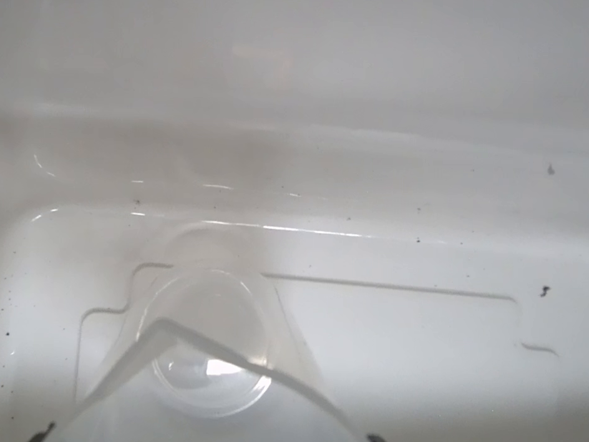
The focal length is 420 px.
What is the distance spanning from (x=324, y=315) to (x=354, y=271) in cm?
2.2

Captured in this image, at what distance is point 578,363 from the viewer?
218 millimetres

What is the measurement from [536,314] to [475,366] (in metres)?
0.04

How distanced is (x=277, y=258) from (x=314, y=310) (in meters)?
0.03

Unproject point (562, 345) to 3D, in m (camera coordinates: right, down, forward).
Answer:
(0.116, 0.052, 0.216)

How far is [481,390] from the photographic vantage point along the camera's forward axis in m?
0.21

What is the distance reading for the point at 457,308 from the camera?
20.5 cm

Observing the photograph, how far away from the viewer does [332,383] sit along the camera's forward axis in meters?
0.19

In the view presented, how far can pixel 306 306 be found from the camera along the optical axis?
188mm

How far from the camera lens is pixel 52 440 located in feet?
0.25

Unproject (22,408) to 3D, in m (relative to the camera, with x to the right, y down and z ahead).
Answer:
(-0.115, 0.075, 0.159)

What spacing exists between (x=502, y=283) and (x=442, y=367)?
0.145ft

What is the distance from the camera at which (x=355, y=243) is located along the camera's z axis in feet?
0.63

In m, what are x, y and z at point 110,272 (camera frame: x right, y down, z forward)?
(-0.079, 0.021, 0.168)

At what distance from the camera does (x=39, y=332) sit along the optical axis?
0.16 m

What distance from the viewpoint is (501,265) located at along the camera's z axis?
209 mm

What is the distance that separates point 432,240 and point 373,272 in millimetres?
29
